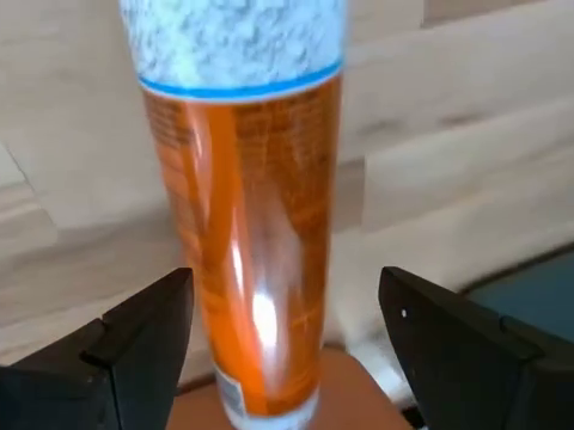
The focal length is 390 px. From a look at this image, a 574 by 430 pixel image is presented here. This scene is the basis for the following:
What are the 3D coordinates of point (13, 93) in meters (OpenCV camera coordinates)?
(-0.073, -0.033, 0.098)

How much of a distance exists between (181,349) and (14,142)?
0.076m

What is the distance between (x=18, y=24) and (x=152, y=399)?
0.307 feet

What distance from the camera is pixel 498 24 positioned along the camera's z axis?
14.5 centimetres

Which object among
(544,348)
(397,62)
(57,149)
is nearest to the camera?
(544,348)

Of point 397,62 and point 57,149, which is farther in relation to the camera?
point 397,62

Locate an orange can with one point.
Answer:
(239,227)

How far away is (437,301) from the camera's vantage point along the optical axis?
83 millimetres

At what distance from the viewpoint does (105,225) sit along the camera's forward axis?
0.133m

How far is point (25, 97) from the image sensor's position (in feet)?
0.327

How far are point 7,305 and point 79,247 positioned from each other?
37 mm

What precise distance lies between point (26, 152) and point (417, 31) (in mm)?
131

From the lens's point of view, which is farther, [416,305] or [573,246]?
[573,246]

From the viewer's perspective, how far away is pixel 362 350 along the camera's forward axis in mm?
259

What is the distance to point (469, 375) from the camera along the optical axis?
73mm

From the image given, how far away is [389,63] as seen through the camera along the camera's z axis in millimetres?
138

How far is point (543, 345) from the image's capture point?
6.6 centimetres

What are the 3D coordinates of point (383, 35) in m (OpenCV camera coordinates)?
(0.031, -0.059, 0.131)
